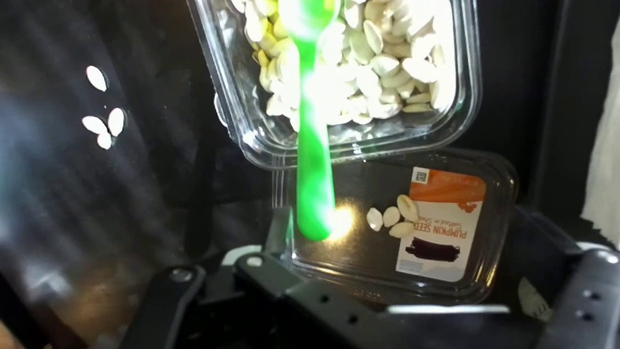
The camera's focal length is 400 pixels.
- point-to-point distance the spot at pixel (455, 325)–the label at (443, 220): 20.9 cm
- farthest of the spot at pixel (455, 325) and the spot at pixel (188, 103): the spot at pixel (188, 103)
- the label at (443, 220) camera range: 28.8 cm
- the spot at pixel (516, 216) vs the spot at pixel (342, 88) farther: the spot at pixel (342, 88)
